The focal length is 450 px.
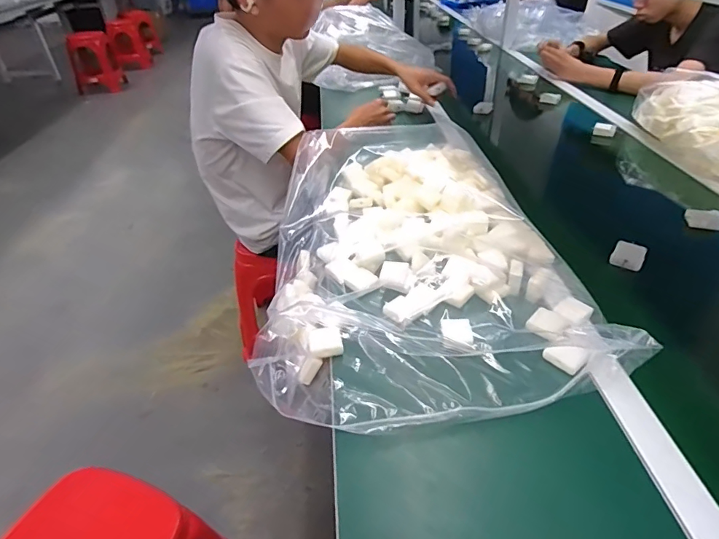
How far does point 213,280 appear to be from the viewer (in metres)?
2.296

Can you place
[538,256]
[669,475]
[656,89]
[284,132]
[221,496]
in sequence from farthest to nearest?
[221,496], [656,89], [284,132], [538,256], [669,475]

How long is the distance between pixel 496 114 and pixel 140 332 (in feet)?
6.633

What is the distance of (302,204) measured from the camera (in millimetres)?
891

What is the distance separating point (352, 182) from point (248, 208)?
51.6 centimetres

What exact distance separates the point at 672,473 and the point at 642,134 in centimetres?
92.6

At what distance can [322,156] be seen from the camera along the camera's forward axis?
2.928 feet

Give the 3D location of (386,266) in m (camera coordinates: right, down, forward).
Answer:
(0.040, -0.004, 0.658)

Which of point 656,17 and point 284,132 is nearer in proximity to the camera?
point 284,132

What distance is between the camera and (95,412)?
164.5 cm

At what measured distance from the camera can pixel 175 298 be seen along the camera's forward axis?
2.279 metres

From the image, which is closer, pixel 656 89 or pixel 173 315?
pixel 656 89

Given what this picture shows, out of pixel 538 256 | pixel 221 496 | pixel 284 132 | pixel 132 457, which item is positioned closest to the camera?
pixel 538 256

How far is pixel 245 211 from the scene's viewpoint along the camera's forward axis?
1.327m

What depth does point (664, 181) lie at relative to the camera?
101.5cm

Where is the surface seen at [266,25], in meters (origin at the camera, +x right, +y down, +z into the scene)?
(-0.215, -0.564, 1.041)

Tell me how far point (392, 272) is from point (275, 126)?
0.499 m

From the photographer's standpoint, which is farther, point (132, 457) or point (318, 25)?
point (318, 25)

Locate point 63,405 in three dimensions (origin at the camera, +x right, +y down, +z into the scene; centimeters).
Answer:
(-106.2, 48.8, 164.1)

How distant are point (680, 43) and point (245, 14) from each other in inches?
58.73

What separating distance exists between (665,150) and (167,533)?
127.7cm

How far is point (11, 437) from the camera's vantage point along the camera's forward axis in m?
1.677

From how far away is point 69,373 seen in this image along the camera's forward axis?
1787 millimetres
